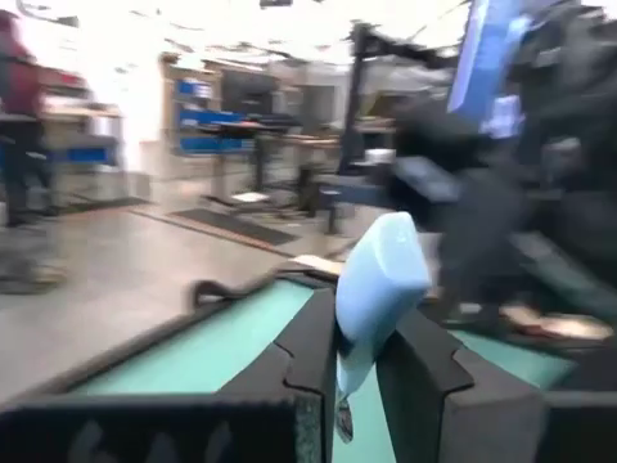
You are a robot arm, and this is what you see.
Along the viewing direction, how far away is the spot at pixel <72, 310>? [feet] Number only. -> 7.6
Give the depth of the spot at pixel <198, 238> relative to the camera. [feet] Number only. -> 12.1
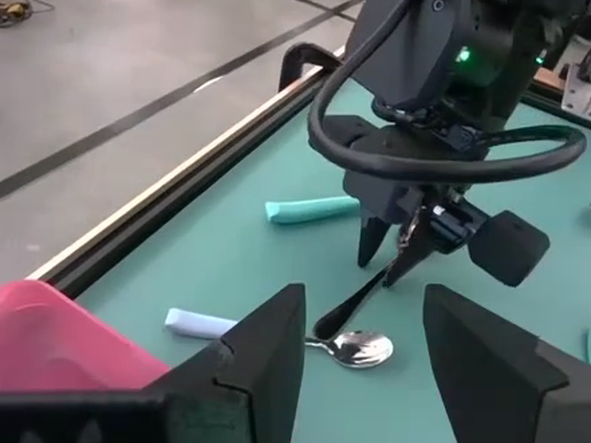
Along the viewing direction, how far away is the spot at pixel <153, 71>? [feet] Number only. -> 7.0
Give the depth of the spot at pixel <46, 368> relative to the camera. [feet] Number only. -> 0.9
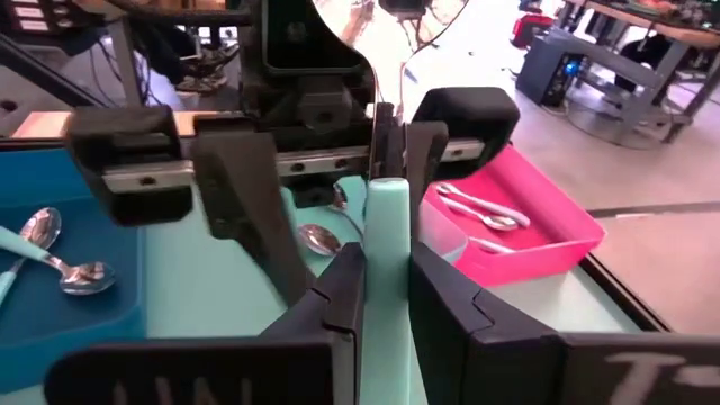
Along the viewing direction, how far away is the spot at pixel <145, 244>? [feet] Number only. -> 1.3
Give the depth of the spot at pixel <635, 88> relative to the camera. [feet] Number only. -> 9.4
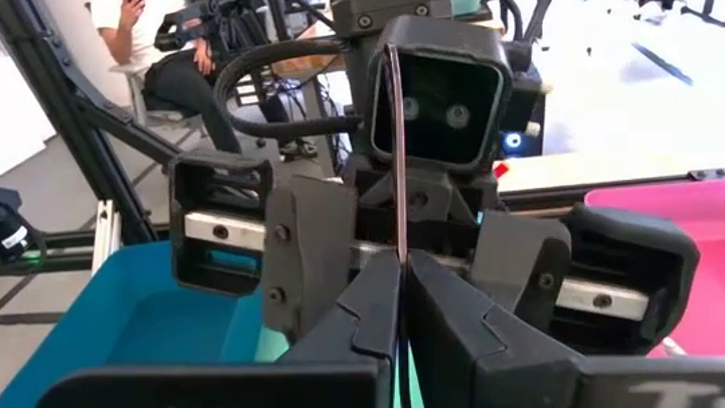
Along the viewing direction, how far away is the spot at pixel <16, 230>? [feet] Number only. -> 2.0
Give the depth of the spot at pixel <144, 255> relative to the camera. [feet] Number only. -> 1.7
